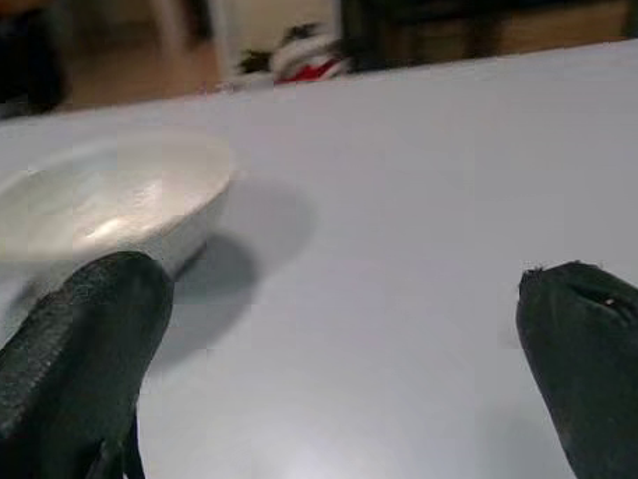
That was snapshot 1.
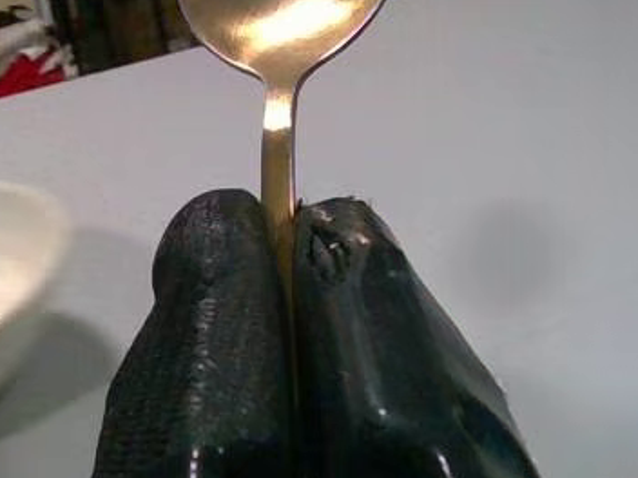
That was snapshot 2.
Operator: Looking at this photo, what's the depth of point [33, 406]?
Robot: 29.9 centimeters
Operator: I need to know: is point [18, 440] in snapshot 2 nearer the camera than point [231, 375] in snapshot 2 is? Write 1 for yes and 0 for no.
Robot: 0
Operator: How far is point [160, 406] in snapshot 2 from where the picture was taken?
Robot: 6.3 centimeters
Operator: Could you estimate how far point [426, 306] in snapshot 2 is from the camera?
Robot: 7.4 centimeters
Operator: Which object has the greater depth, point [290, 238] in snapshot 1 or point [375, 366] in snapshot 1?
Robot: point [290, 238] in snapshot 1
